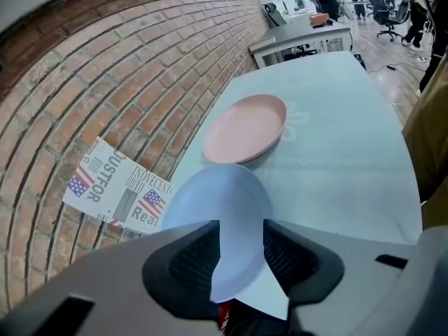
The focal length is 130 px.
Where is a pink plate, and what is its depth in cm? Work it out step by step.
Location: (246, 130)
Edge pixels: (209, 160), (281, 100)
Apparent size = √((281 - 209)² + (160 - 100)²) = 94 px
Physical size ≈ 27.7 cm
Depth = focal length × physical size / apparent size = 130 × 27.7 / 94 = 38.3 cm
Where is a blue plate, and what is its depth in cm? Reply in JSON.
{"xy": [225, 198], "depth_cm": 29.5}
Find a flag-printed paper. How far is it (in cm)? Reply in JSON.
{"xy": [120, 189], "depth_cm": 29.2}
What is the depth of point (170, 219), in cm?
30.6
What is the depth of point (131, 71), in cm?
33.5
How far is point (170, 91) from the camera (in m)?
0.479
